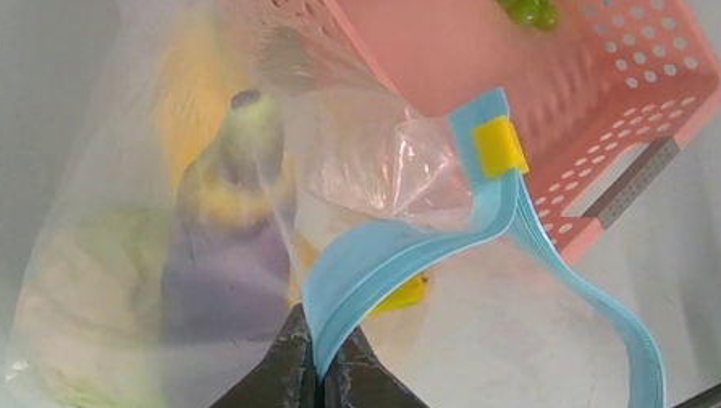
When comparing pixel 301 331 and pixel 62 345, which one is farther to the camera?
pixel 62 345

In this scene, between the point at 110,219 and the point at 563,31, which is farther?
the point at 563,31

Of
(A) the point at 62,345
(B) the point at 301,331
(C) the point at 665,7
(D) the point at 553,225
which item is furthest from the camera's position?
(C) the point at 665,7

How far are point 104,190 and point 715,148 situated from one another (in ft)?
1.545

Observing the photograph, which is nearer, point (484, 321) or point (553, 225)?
point (553, 225)

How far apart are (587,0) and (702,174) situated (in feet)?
0.593

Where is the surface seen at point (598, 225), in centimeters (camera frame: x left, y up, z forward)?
(-13.4, -1.3, 39.8)

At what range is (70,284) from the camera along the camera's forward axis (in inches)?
13.19

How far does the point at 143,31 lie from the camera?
382 mm

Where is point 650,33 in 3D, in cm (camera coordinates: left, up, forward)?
(-18.9, 11.1, 46.5)

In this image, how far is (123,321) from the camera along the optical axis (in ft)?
1.076

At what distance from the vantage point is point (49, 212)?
0.352 m

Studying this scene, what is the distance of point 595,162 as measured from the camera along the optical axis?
1.474 feet

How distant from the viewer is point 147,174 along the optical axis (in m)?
0.345

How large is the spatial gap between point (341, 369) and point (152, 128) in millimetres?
275

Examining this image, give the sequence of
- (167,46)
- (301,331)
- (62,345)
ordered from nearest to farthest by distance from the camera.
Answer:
(301,331) < (62,345) < (167,46)

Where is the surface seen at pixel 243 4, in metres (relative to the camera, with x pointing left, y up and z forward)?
(0.066, 0.111, 0.389)

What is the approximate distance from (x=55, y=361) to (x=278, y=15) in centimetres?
21.5

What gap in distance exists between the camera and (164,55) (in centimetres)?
37.0

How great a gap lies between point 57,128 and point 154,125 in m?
0.054

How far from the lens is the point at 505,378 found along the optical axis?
46.8cm

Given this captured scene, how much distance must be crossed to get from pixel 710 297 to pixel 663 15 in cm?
23.3

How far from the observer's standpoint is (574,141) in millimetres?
493
